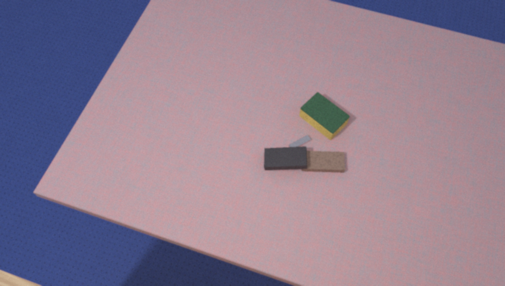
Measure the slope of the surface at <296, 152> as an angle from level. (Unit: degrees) approx. 10°
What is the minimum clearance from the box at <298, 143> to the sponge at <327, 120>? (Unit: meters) approx. 0.031 m
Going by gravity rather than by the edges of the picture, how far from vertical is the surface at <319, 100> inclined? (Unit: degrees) approx. 90°
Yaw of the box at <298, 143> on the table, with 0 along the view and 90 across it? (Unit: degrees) approx. 59°
